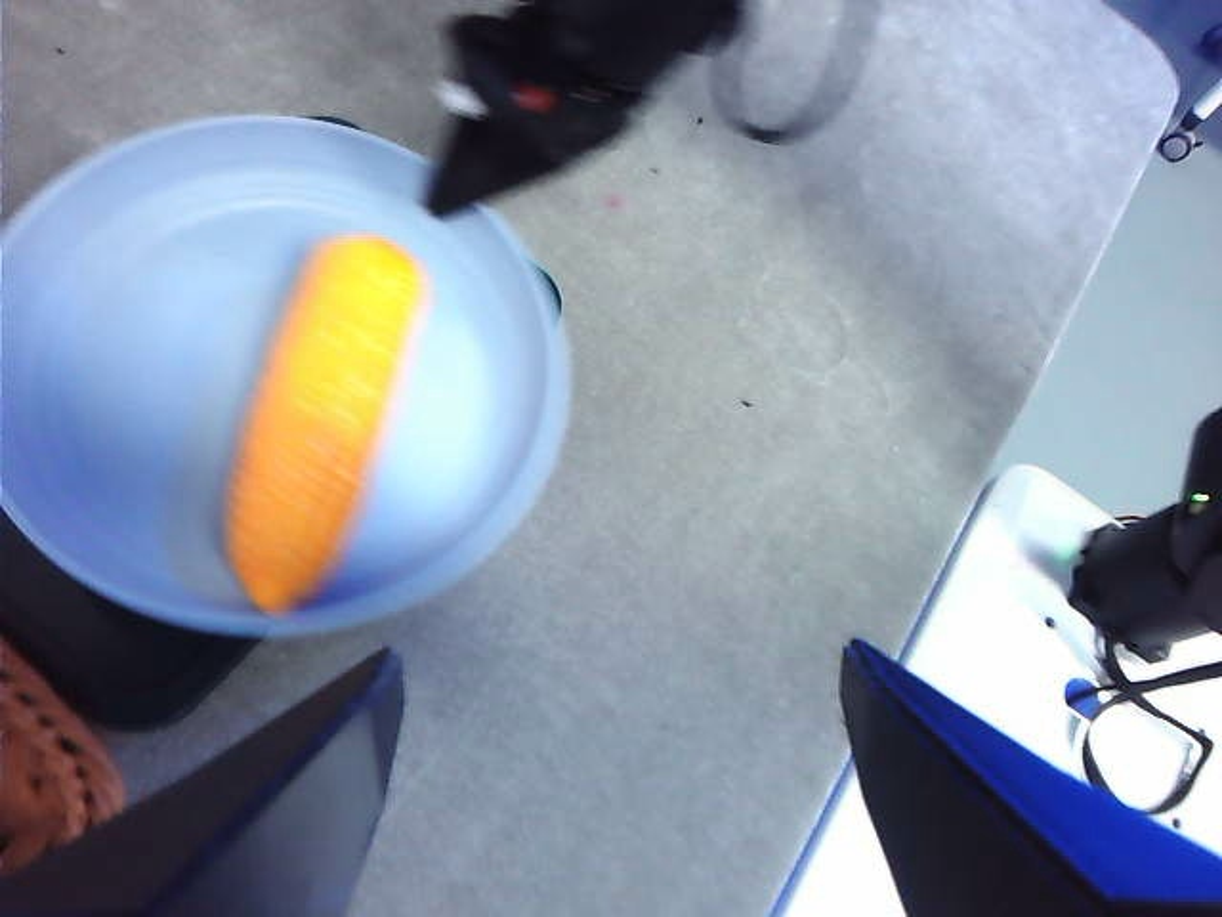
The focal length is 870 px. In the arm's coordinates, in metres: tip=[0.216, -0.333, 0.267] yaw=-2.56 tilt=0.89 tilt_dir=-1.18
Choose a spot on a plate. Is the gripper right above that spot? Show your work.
Plate: at (485, 459)
Where the gripper would land: (482, 843)
Gap right in the picture ≈ -0.013 m
Gap up in the picture ≈ 0.144 m
Picture right, in the arm's axes = (cos(yaw), sin(yaw)) = (cos(-2.56), sin(-2.56)) = (-0.836, -0.549)
Picture up, in the arm's axes = (-sin(yaw), cos(yaw)) = (0.549, -0.836)
Move = gap right × picture right + gap up × picture up = -0.013 × (-0.836, -0.549) + 0.144 × (0.549, -0.836) = (0.090, -0.113) m
New position = tip + move = (0.216, -0.333) + (0.090, -0.113) = (0.306, -0.446) m
Distance to move = √(0.090² + (-0.113)²) = 0.144 m
Lined up (within 0.02 m)? 0.144 ≥ 0.02, so no
